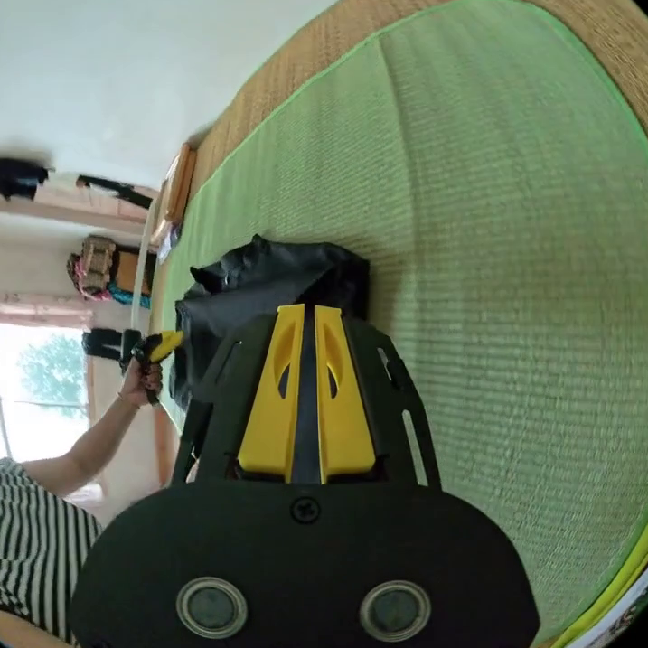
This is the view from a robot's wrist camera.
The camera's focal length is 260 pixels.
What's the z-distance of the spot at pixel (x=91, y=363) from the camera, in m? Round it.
About 3.11 m.
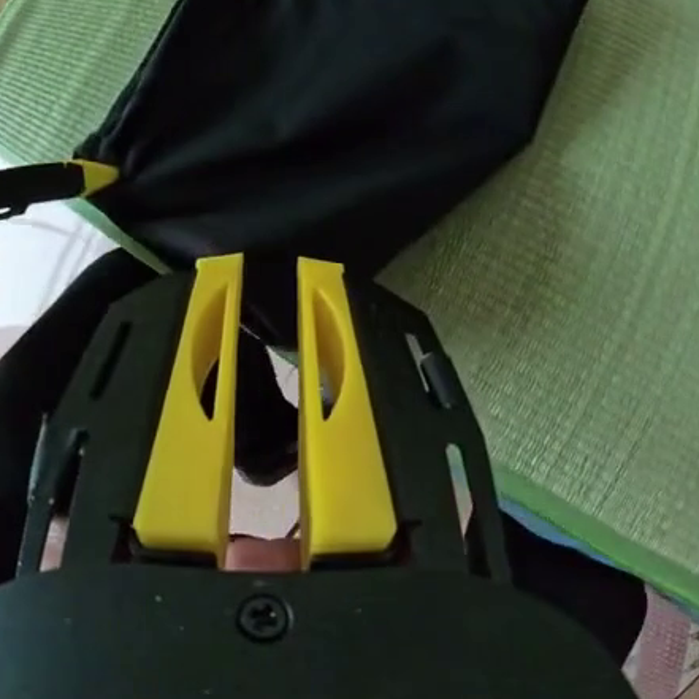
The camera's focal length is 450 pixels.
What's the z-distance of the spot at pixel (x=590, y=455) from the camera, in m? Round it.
About 0.41 m.
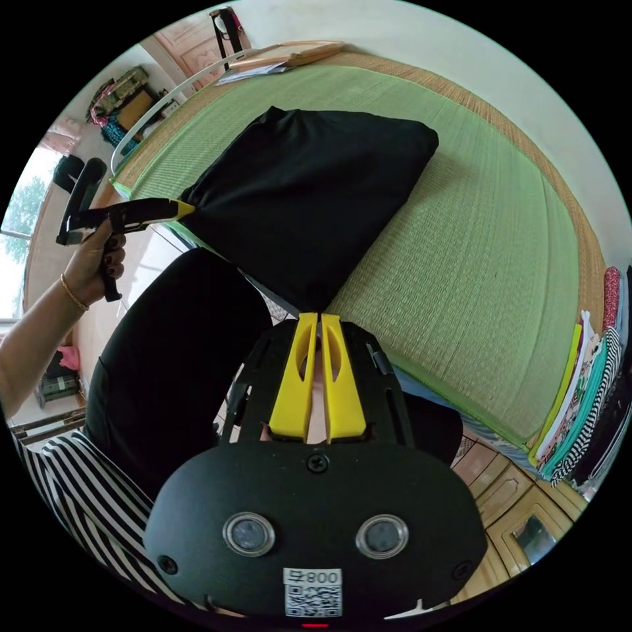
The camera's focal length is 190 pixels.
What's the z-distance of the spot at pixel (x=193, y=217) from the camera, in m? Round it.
About 0.32 m.
